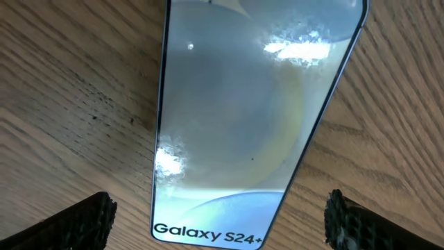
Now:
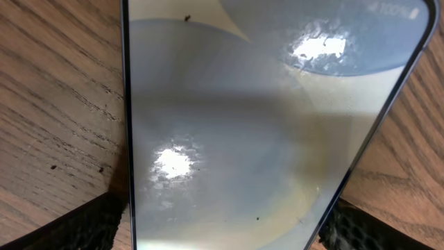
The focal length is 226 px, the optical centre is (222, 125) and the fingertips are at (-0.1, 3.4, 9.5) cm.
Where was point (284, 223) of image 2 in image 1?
[272, 163]
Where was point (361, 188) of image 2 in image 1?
[329, 138]
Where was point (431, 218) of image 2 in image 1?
[381, 165]
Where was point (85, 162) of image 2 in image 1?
[120, 113]
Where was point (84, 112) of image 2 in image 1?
[124, 72]
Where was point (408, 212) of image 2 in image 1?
[364, 160]
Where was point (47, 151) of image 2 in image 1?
[91, 104]
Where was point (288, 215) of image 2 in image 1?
[275, 157]
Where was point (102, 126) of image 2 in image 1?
[136, 84]
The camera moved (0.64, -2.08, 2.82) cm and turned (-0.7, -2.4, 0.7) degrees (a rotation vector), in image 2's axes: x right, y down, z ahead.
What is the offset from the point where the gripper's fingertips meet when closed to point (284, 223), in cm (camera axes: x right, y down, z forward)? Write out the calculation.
In image 1: (272, 163)
Lens distortion: small
Without the rotation = (272, 163) rotated by (0.7, 2.4, -0.7) degrees = (282, 160)
Parallax in y = 160 − 223 = -63 px
Pixels from centre = 160 − 125 = 35 px
Depth = (focal length × move down − pixels from centre × move ahead) / parallax = (226 × (-2.08) − 35 × 2.82) / (-63) = (-470.08 − 98.7) / (-63) = -568.78 / (-63) = 9.0 cm
Right of the camera = (x − centre x) × depth / focal length = (284 − 222) × 9.0 / 226 = 2.5 cm
Down from the camera = (y − centre y) × depth / focal length = (223 − 125) × 9.0 / 226 = 3.9 cm
Offset = (right, down, depth) − fingertips = (2.5, 3.9, 9.0) − (-0.1, 3.4, 9.5) = (2.6, 0.5, -0.5) cm
Would closing now pinch that exact spot? maybe
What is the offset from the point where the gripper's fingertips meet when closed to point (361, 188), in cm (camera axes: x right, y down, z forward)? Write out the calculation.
In image 1: (329, 138)
Lens distortion: small
Without the rotation = (329, 138) rotated by (0.7, 2.4, -0.7) degrees = (341, 134)
Parallax in y = 134 − 188 = -54 px
Pixels from centre = 134 − 125 = 9 px
Depth = (focal length × move down − pixels from centre × move ahead) / parallax = (226 × (-2.08) − 9 × 2.82) / (-54) = (-470.08 − 25.38) / (-54) = -495.46 / (-54) = 9.2 cm
Right of the camera = (x − centre x) × depth / focal length = (361 − 222) × 9.2 / 226 = 5.7 cm
Down from the camera = (y − centre y) × depth / focal length = (188 − 125) × 9.2 / 226 = 2.6 cm
Offset = (right, down, depth) − fingertips = (5.7, 2.6, 9.2) − (-0.1, 3.4, 9.5) = (5.8, -0.8, -0.3) cm
Would closing now pinch that exact spot? no
